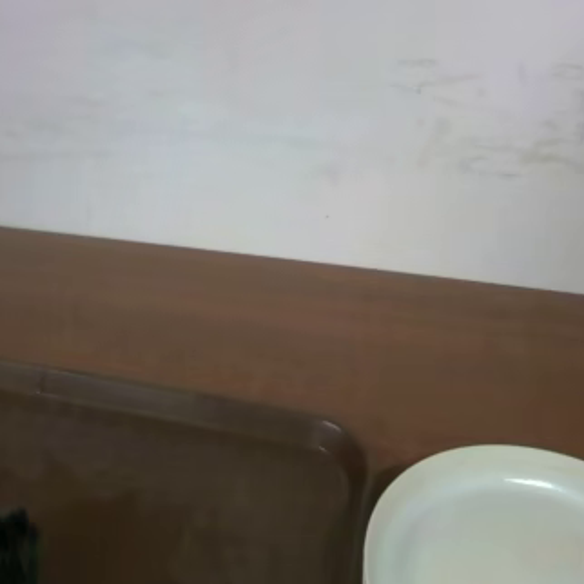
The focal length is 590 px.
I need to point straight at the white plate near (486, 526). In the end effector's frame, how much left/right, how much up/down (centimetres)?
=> 9.2 cm right and 16.1 cm down
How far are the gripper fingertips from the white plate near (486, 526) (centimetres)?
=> 25.3 cm
